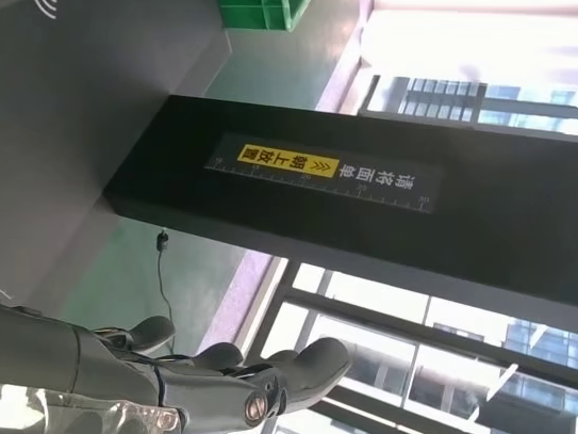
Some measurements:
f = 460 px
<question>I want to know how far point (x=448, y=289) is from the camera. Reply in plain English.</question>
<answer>Looking through the camera, point (x=448, y=289) is about 32.9 cm away.</answer>
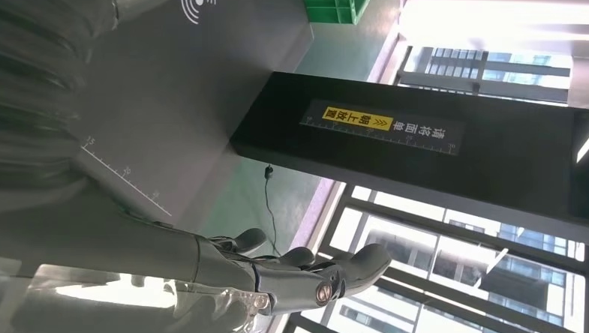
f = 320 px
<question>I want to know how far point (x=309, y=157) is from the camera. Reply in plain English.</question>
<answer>Looking through the camera, point (x=309, y=157) is about 38.7 cm away.</answer>
